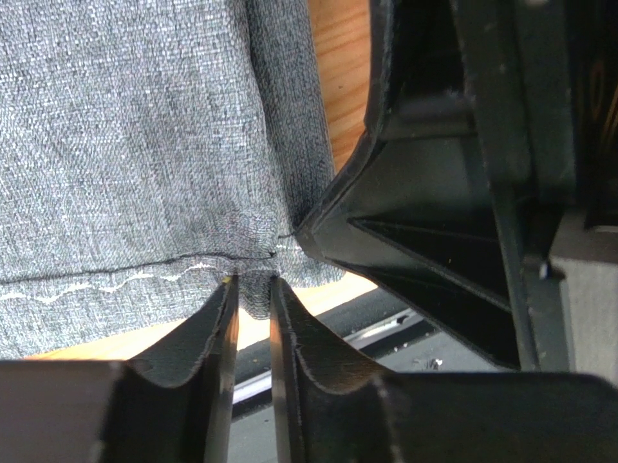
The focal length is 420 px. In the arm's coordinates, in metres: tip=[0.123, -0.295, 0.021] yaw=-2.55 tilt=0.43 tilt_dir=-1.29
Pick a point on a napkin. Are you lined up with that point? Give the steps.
Napkin: pixel (51, 145)
Spot straight below the gripper: (252, 279)
Gap right in the picture ≈ -0.063 m
Gap up in the picture ≈ 0.050 m
Picture right, in the arm's axes = (cos(yaw), sin(yaw)) = (cos(-2.55), sin(-2.55)) = (-0.830, -0.558)
Picture up, in the arm's axes = (-sin(yaw), cos(yaw)) = (0.558, -0.830)
Move = gap right × picture right + gap up × picture up = -0.063 × (-0.830, -0.558) + 0.050 × (0.558, -0.830) = (0.080, -0.006) m
New position = tip + move = (0.123, -0.295) + (0.080, -0.006) = (0.203, -0.301) m
Length of the move = √(0.080² + (-0.006)²) = 0.080 m
Lined up (within 0.02 m)? 0.080 ≥ 0.02, so no
